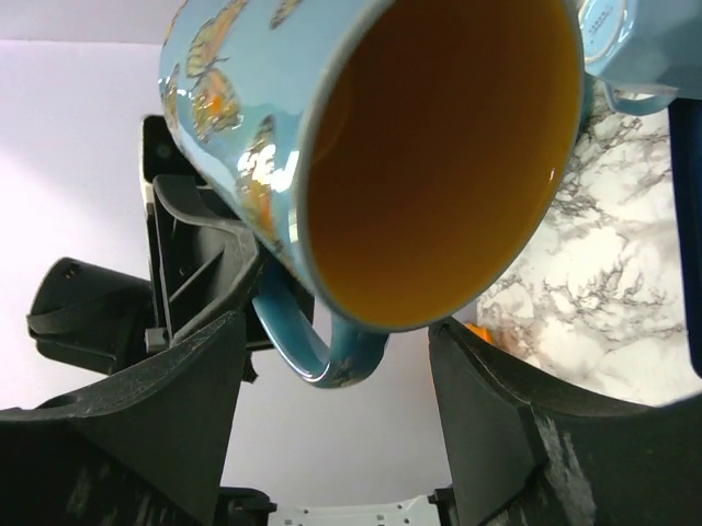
Pushing the light blue mug seen at <642, 44> to the blue butterfly mug seen at <388, 139> moves it, in depth from the camera, closer
the blue butterfly mug seen at <388, 139> is the destination; in depth from the camera, the dark blue tray seen at <686, 112> goes closer
Answer: to be horizontally centred in the photo, the dark blue tray seen at <686, 112> moves left.
from the camera's view, the light blue mug seen at <642, 44> is, relative to the blue butterfly mug seen at <388, 139>, on the right.
In image terms, the vertical direction the blue butterfly mug seen at <388, 139> must move to reach the light blue mug seen at <642, 44> is up.
